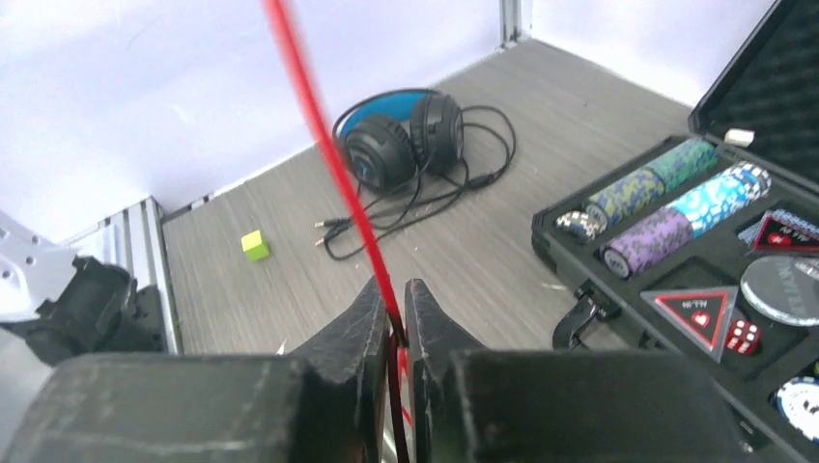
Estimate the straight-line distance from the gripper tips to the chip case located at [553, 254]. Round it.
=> Close to 0.29 m.
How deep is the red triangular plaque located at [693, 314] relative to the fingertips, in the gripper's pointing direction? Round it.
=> Around 0.08 m forward.
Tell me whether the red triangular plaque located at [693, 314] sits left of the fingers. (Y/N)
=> N
